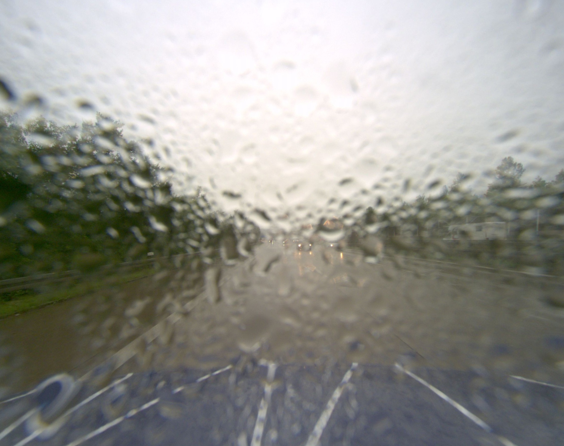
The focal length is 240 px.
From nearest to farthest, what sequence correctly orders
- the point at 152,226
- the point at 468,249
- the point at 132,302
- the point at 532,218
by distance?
the point at 132,302, the point at 468,249, the point at 152,226, the point at 532,218

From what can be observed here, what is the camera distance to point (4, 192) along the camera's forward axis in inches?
371

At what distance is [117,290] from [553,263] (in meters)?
17.3

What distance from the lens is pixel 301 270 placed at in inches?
480

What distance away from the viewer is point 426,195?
267 feet

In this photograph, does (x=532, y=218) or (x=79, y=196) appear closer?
(x=79, y=196)

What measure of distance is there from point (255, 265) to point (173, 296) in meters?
8.15

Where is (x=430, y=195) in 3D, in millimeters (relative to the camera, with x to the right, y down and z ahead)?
(46707, -8448, 78573)

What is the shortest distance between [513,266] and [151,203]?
20859mm

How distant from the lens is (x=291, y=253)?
25.9 metres

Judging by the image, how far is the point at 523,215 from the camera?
3628 cm

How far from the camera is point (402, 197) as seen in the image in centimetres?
7373

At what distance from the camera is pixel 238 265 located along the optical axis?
603 inches

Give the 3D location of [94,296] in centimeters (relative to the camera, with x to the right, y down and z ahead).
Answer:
(-587, 230, 711)

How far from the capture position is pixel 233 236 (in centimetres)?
5675

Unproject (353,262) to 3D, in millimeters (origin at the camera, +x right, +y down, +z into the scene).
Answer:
(4447, 2554, 15102)

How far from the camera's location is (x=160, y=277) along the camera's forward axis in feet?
37.4

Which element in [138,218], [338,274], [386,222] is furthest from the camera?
[386,222]

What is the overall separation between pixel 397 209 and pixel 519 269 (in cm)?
7368

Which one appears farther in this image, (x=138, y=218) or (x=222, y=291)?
(x=138, y=218)

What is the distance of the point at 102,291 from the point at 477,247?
19.4 m

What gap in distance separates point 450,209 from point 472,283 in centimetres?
5587

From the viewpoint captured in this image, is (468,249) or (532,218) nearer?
(468,249)
